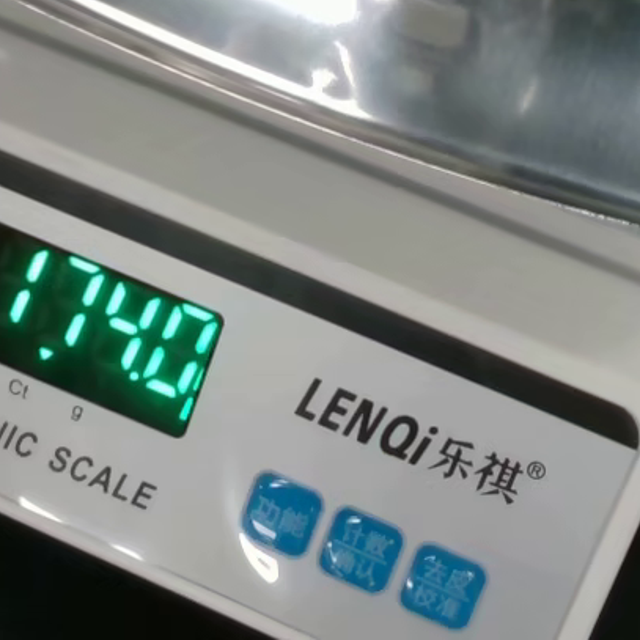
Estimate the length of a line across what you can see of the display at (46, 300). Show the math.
Physical size: about 2.5 cm
Endpoints: (17, 371), (67, 251)
Size in pixels = sqrt((67 - 17)^2 + (371 - 251)^2) = 130 px
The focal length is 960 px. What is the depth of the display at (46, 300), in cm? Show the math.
Depth = focal length * physical size / size in pixels = 960 * 2.5 / 130 = 18.5 cm
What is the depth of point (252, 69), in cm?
16.6
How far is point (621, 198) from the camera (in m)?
0.159
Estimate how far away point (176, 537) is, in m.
0.183
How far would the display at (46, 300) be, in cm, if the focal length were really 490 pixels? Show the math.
Depth = focal length * physical size / size in pixels = 490 * 2.5 / 130 = 9.4 cm
